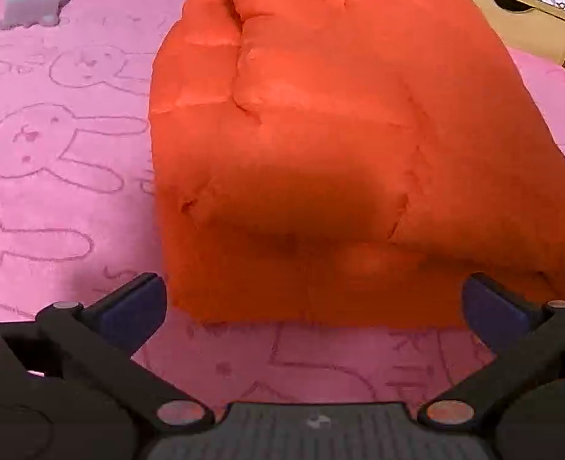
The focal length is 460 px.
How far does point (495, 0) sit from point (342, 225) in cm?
52.5

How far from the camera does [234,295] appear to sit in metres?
0.17

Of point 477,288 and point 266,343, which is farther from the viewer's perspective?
point 266,343

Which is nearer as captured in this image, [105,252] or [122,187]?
[105,252]

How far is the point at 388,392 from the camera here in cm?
18.2

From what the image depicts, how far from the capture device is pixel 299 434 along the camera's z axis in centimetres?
6.2

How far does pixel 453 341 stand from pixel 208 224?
0.13m

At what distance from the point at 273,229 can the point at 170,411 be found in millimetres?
90

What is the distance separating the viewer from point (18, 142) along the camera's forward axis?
242 millimetres

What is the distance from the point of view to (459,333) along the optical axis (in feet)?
0.69

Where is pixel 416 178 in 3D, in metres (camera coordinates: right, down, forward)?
(0.044, -0.017, 0.146)

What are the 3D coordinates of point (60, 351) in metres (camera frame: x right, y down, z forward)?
(-0.044, 0.025, 0.081)

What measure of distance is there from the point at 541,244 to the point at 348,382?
0.10 m

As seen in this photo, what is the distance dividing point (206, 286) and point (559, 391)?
0.13 m

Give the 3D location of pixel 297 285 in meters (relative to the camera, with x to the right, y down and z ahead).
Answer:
(0.005, 0.021, 0.173)

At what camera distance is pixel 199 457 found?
0.188 feet

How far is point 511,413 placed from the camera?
0.194 feet

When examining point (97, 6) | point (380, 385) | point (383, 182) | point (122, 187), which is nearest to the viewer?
point (383, 182)

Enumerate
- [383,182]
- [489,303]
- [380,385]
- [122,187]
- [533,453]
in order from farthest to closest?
[122,187], [380,385], [383,182], [489,303], [533,453]

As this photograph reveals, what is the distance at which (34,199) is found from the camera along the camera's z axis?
0.22 metres

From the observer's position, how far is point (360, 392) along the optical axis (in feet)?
0.59

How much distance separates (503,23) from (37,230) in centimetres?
58.0

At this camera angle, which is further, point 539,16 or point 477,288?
point 539,16
